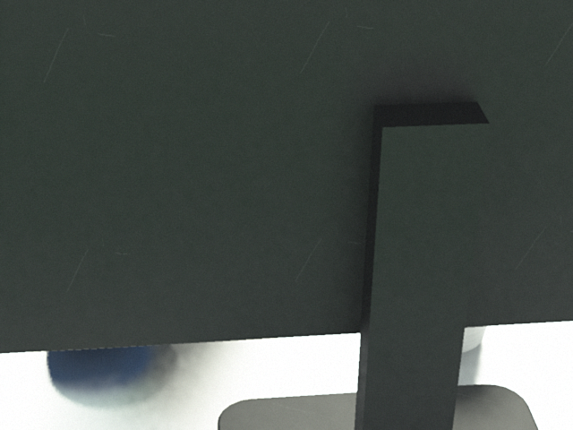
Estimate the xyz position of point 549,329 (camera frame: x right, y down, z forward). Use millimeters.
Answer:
(206, 89, 892)

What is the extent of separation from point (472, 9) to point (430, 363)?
206mm

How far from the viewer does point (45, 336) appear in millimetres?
648

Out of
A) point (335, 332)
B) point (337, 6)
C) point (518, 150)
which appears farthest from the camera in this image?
point (335, 332)

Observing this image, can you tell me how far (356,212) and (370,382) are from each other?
0.10 meters

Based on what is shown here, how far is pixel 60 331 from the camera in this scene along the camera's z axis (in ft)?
2.12

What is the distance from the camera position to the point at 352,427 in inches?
30.64

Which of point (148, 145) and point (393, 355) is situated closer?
point (148, 145)

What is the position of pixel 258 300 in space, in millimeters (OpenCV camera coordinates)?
(-16, 49, 651)

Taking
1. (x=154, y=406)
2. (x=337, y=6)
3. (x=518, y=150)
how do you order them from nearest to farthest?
1. (x=337, y=6)
2. (x=518, y=150)
3. (x=154, y=406)

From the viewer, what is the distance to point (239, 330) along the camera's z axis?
661 mm

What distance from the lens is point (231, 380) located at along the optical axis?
2.737 feet

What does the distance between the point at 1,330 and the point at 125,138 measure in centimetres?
14.1

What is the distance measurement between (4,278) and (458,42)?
0.28 m

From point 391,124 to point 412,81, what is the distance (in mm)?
30

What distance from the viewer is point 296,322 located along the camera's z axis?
0.66 m

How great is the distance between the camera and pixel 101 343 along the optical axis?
0.66 metres

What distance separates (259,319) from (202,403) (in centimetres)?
17.6

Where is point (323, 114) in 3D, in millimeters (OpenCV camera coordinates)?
(19, -52, 593)

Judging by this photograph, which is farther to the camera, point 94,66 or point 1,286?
point 1,286

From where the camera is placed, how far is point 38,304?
635 millimetres

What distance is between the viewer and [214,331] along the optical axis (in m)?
0.66

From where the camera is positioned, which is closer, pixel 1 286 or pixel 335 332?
pixel 1 286
